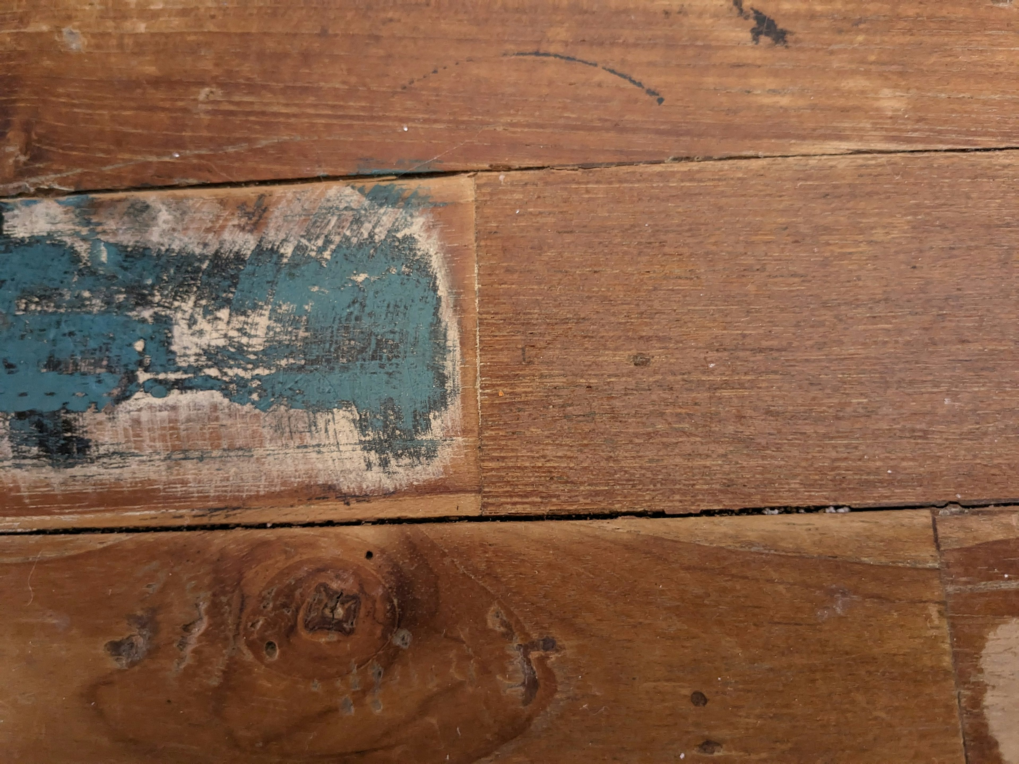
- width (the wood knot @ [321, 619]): 0.04 metres.
